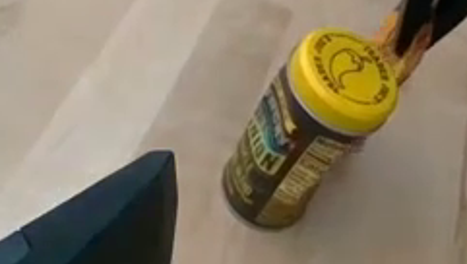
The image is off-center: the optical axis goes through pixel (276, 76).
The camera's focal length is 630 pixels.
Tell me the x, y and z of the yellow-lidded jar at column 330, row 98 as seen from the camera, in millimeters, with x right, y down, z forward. 22, 9, 252
